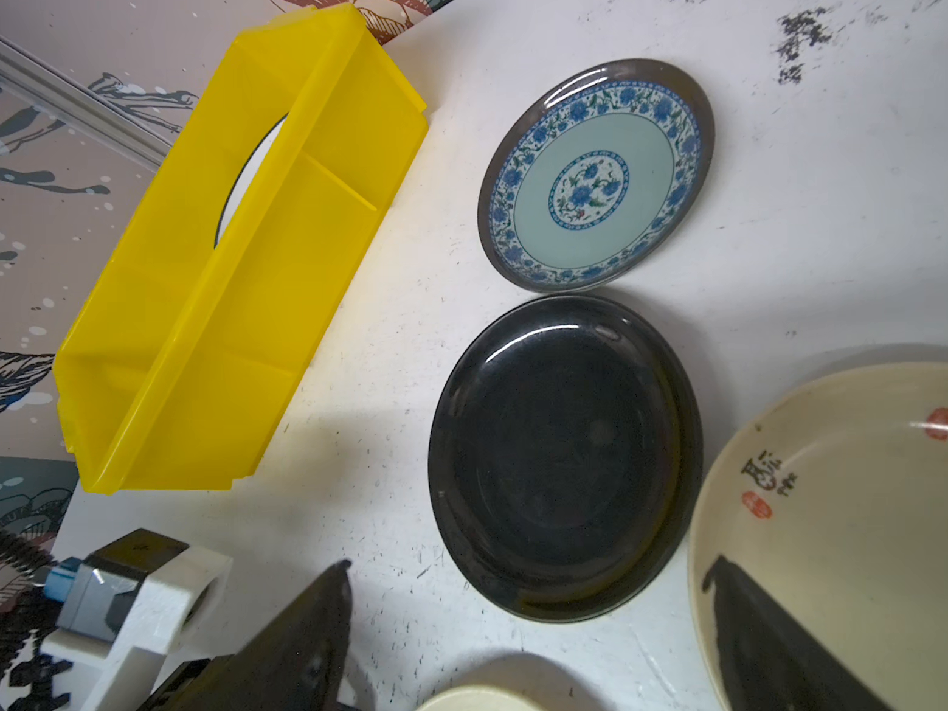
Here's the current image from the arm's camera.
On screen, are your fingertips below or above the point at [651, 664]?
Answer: above
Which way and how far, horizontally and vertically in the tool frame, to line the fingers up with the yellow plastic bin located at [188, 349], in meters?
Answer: 0.235 left, 0.035 down
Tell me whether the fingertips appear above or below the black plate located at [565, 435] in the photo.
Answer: below
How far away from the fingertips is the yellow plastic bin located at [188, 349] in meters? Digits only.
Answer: 0.300
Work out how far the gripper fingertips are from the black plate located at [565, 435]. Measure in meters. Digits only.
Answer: 0.127
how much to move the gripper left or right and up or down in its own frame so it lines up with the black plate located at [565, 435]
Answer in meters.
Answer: 0.016 right, 0.048 down
